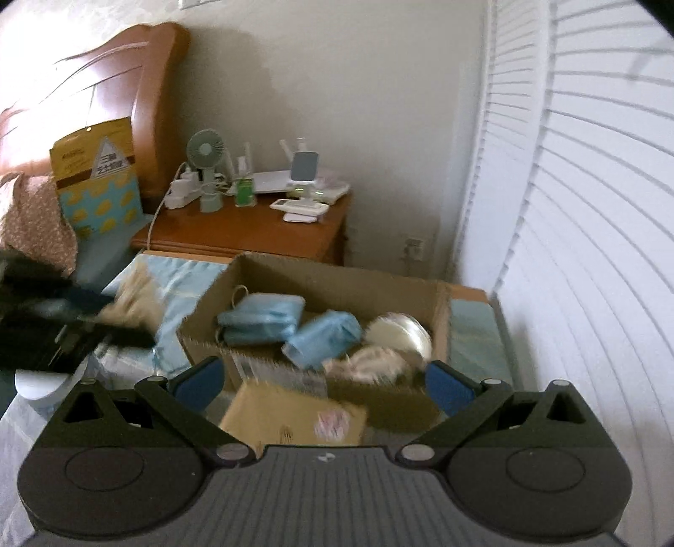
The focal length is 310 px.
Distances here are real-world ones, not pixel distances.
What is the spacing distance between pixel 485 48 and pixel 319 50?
43.9 cm

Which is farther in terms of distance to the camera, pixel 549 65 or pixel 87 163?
pixel 87 163

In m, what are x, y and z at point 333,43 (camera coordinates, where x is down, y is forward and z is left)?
(-0.657, 0.650, -0.020)

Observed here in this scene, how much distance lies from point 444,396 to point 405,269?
36.40 inches

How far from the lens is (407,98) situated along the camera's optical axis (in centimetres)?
70.2

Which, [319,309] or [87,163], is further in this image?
[87,163]

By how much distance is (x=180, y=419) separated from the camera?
65 mm

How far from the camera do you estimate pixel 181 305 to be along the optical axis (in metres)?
0.376

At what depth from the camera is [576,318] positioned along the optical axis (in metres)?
0.208

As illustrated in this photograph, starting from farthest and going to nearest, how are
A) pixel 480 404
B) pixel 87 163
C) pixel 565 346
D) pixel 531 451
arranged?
pixel 87 163, pixel 565 346, pixel 480 404, pixel 531 451

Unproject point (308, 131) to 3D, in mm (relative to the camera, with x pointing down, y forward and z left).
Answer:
(-448, 814, 49)

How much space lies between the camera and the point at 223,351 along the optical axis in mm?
232

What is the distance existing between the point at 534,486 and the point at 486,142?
0.778m

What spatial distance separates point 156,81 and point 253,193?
0.464 metres

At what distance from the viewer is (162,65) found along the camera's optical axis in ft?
2.042

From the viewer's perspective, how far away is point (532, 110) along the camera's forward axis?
28.7 cm

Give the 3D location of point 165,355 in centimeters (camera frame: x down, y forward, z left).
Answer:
(7.4, 31.0, 17.7)

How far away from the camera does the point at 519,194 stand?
0.350 meters

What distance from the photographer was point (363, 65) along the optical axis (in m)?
0.674

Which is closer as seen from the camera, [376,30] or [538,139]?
[538,139]

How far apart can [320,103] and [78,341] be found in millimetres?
852

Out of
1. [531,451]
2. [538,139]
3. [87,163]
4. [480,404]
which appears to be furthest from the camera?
[87,163]

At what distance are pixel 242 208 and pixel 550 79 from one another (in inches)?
27.74
